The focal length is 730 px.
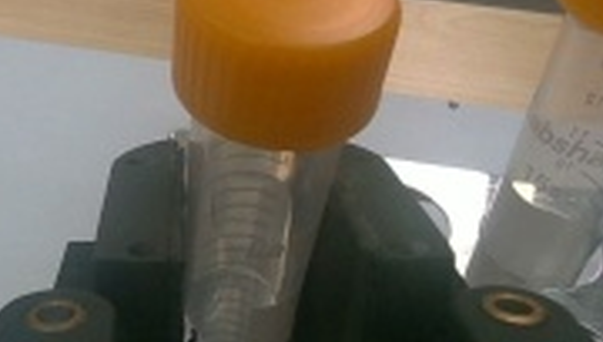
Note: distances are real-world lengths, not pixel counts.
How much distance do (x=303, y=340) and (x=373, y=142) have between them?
0.511 ft

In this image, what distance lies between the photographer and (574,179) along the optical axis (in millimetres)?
106

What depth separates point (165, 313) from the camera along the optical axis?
7.8 centimetres

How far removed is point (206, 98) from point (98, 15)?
280 mm

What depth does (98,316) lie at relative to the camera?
7.1 centimetres

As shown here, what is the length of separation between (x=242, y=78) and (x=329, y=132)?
10 millimetres

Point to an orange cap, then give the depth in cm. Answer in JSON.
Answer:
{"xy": [286, 35], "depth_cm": 5.9}

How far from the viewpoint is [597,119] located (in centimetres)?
9.8

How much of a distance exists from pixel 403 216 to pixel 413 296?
10mm

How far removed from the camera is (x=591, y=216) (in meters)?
0.112

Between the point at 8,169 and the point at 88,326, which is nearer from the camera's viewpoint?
the point at 88,326

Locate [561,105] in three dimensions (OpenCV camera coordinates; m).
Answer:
(0.033, -0.008, 0.100)

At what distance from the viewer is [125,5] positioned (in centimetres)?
33.1

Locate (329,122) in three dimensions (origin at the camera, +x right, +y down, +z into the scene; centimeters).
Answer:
(0.2, -0.4, 6.5)

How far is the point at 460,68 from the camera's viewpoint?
0.317 metres

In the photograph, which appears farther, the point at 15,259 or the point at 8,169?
the point at 8,169

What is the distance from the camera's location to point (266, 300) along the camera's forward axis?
0.086 metres

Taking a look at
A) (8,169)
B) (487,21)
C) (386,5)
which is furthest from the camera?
(487,21)
